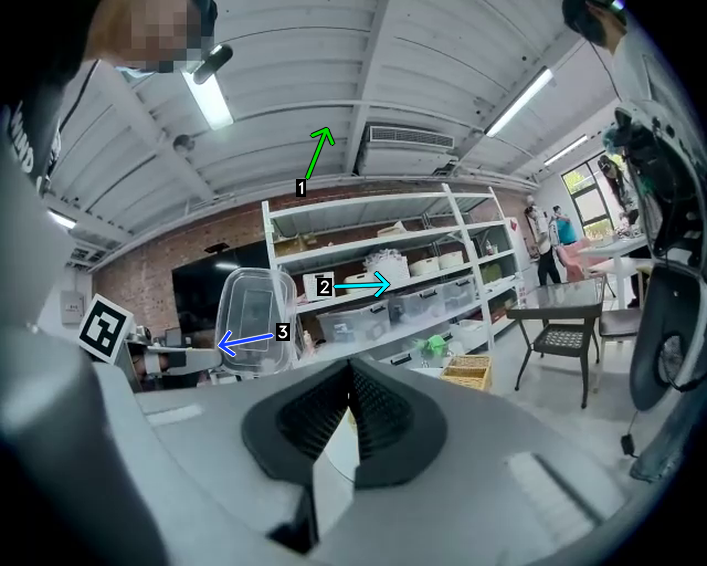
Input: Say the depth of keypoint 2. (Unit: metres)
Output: Estimated at 1.38 m.
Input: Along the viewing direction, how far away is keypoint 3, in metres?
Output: I'd estimate 0.21 m.
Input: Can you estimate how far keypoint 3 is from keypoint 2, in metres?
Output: The distance is about 1.28 m.
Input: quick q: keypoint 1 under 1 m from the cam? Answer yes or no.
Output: no
